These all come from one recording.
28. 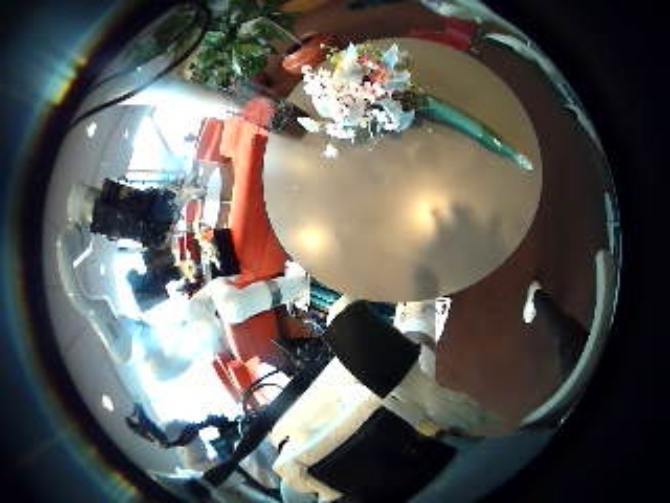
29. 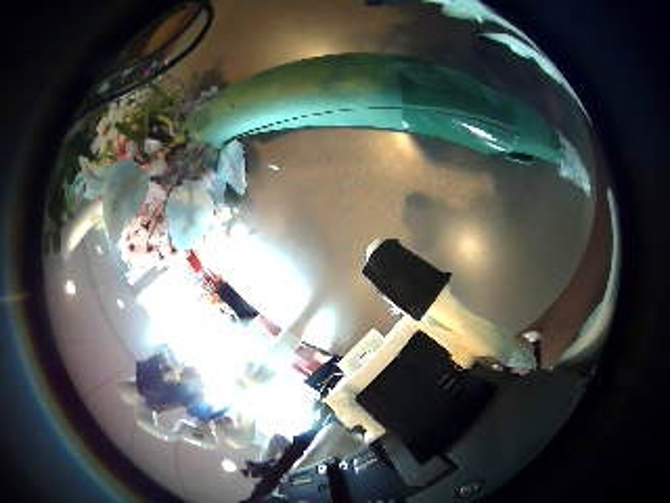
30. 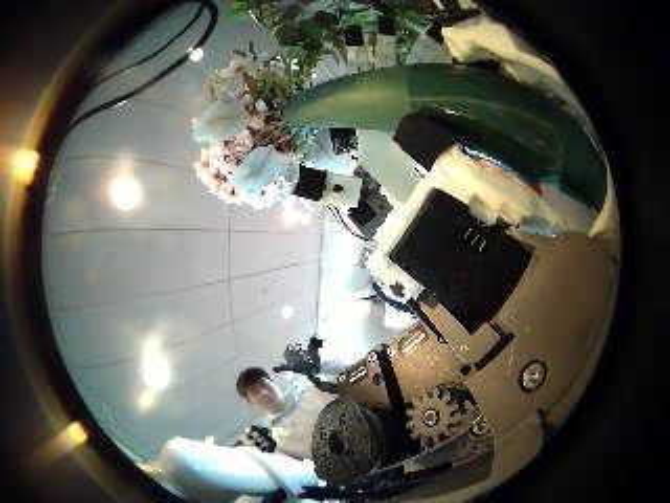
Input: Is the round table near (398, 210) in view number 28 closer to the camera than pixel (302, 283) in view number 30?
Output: Yes
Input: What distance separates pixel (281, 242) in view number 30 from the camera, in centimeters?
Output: Around 214.3 cm
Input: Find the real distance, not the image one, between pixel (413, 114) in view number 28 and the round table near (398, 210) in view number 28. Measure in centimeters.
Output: Around 24.2 cm
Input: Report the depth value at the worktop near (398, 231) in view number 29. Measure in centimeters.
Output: Around 10.5 cm
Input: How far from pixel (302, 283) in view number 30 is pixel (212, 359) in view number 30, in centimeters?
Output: Around 176.9 cm
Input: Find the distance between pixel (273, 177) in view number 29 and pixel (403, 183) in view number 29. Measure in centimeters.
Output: Around 11.1 cm
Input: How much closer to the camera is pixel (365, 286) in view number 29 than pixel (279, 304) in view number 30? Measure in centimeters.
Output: 204.8 cm
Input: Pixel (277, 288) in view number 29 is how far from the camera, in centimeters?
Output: Around 28.2 cm
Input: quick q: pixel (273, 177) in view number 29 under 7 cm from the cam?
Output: No
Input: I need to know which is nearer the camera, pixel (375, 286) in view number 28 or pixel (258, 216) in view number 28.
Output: Pixel (375, 286) in view number 28
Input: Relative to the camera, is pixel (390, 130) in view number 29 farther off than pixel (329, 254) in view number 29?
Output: No
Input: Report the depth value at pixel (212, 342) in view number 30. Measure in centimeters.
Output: Around 127.0 cm
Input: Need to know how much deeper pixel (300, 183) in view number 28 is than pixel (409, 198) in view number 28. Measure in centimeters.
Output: Around 17.6 cm
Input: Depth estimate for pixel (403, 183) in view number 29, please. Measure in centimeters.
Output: Around 8.6 cm
